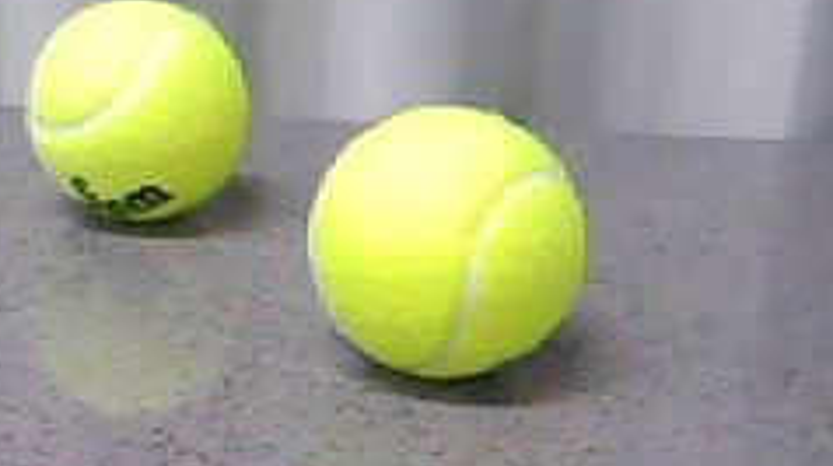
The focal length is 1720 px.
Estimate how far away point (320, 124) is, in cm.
64.6
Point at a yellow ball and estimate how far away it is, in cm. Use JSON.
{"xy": [446, 218], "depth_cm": 39.5}
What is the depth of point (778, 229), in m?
0.551
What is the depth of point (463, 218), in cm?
39.5
